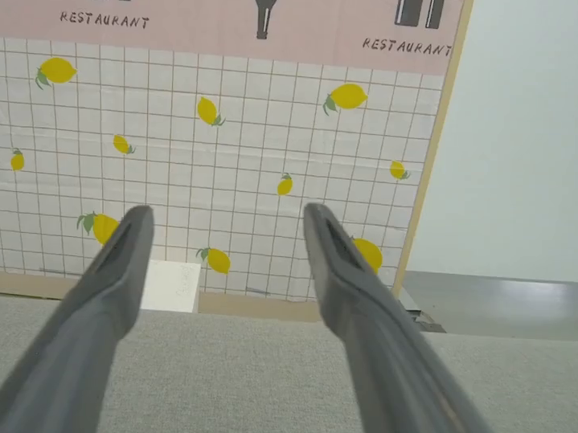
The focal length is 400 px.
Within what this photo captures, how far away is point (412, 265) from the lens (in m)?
1.219

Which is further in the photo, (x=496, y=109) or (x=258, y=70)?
(x=496, y=109)

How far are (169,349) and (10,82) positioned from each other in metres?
0.702

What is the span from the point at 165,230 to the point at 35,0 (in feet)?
1.785

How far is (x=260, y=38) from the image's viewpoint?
0.747m

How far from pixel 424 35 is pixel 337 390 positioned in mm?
708

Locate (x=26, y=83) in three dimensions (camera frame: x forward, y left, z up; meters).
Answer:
(0.702, 0.536, 0.276)

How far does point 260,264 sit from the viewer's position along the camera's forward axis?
0.941 metres

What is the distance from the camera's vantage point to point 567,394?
0.397m

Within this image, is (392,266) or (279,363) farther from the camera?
(392,266)

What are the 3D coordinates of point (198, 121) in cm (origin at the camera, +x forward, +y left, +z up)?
(79.0, 18.9, 20.1)

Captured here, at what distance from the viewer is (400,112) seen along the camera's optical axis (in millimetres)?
846

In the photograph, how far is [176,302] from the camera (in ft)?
2.508

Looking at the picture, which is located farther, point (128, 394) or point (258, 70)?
point (258, 70)

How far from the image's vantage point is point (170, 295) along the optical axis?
79.1 centimetres

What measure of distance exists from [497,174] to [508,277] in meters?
0.330

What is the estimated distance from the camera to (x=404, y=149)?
87.6 cm

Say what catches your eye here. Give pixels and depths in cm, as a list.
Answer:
- wall panel (182, 140): 80.0 cm
